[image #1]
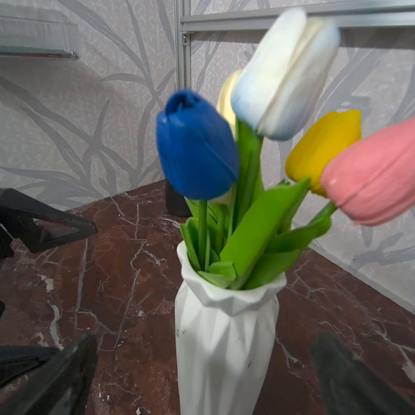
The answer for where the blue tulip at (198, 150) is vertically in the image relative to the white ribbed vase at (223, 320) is up.
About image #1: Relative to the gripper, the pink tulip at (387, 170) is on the right.
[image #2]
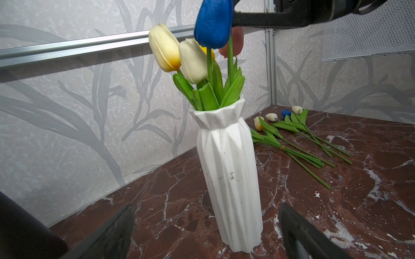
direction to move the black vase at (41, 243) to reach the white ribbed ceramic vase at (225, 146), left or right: right
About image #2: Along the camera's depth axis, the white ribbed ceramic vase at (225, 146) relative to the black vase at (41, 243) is closer.
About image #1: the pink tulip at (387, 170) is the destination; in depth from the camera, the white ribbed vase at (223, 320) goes closer
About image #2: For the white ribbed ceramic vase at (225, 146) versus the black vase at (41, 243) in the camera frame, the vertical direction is up.
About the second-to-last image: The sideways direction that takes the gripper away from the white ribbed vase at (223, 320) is left.
